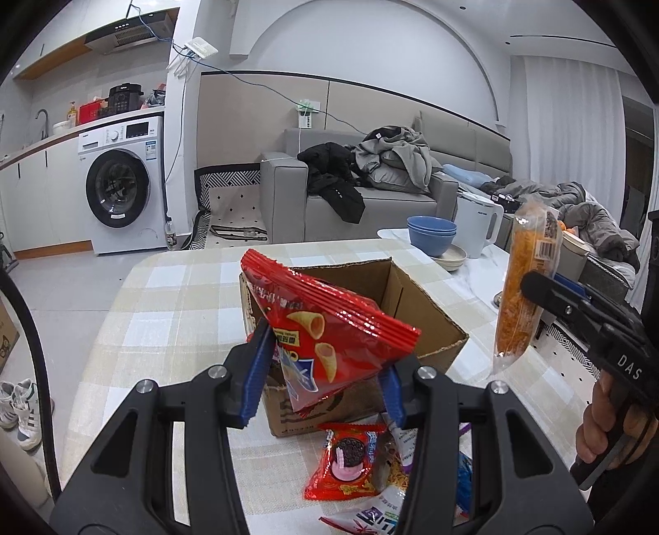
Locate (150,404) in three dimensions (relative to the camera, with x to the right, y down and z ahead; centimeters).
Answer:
(-5.9, 4.9, 6.0)

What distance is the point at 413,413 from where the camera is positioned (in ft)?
0.228

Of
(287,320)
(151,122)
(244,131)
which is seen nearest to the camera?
(287,320)

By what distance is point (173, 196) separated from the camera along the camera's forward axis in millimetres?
1571

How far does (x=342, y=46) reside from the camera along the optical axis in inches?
70.66

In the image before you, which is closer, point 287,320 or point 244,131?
point 287,320

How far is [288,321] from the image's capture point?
0.353 feet

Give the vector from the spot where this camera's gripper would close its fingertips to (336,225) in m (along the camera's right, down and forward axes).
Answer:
(0.081, -0.274, 1.547)

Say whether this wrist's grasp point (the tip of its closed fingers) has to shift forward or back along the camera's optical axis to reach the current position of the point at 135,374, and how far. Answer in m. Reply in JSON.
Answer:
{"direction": "forward", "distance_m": 0.181}

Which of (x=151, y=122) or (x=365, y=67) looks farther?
(x=365, y=67)

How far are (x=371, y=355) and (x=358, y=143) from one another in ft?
7.876

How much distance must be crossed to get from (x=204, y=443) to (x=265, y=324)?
6.7 centimetres

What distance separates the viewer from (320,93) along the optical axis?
1955 mm

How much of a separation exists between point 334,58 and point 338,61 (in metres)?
0.044

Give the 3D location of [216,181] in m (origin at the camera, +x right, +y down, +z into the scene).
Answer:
(-0.950, -0.702, 2.022)

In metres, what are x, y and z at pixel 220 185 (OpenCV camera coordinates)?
(-0.917, -0.669, 2.049)

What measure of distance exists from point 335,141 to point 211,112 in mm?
1139

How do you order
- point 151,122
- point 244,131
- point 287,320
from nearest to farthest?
point 287,320 → point 151,122 → point 244,131

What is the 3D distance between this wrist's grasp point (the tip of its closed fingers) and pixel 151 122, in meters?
2.061

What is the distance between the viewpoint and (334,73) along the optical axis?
75.41 inches

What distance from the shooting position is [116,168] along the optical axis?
133.7 centimetres

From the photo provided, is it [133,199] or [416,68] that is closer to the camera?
[133,199]

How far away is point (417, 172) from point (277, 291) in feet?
6.556

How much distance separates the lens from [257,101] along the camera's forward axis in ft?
6.026

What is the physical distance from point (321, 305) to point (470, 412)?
0.072 meters

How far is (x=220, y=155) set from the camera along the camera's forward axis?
6.354ft

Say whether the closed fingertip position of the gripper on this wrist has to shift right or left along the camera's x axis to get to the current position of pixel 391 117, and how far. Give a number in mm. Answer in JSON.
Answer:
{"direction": "right", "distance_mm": 689}
